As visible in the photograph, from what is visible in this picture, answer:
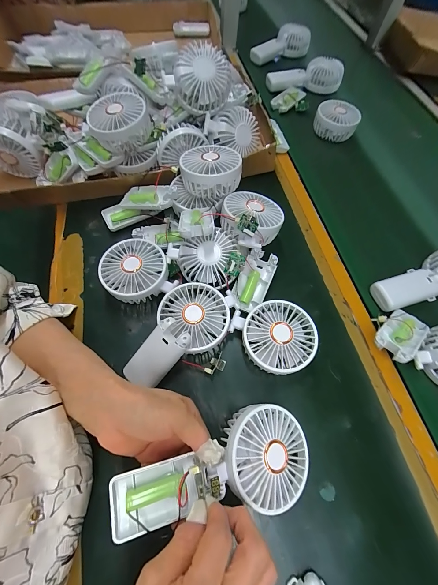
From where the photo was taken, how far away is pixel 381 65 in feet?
2.51

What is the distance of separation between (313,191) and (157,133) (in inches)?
18.72

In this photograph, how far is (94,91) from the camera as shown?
0.41 metres

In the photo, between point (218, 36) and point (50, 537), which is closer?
point (50, 537)

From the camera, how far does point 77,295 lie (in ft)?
1.18

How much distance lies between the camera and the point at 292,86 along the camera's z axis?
61.1 cm

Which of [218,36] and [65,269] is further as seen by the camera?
[218,36]

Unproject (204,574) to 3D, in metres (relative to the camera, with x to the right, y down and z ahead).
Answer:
(-0.009, 0.175, 0.157)

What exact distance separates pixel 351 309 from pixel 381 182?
1.688 ft

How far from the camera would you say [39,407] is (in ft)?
0.69

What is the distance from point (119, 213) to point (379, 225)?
73.2cm

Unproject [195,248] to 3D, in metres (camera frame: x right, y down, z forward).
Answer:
(-0.031, -0.059, 0.336)

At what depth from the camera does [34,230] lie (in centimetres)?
101.7

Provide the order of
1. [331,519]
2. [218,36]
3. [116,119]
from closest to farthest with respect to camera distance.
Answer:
[331,519], [116,119], [218,36]

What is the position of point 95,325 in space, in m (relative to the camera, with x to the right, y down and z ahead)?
(-0.168, 0.045, 0.342)

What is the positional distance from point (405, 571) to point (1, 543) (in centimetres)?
34.6

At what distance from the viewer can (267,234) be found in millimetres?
345

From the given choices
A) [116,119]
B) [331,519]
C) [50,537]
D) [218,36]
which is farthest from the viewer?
[218,36]

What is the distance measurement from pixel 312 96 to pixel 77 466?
0.82m

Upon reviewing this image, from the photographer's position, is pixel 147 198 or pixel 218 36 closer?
pixel 147 198

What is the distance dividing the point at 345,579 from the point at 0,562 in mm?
292

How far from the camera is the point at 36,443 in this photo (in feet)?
0.68

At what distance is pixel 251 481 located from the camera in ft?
0.72
